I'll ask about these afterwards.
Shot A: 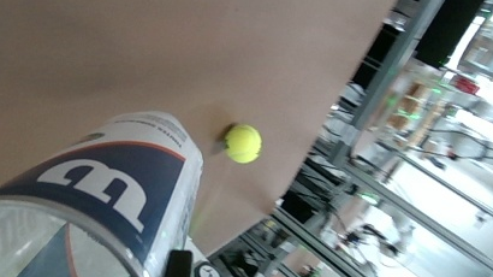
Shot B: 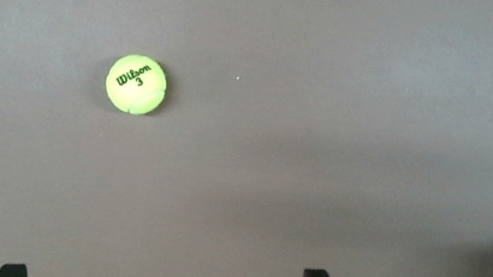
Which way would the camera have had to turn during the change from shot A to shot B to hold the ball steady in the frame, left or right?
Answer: Left
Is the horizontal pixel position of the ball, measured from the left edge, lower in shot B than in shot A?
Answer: Yes
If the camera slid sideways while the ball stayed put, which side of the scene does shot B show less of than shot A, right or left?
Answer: Left
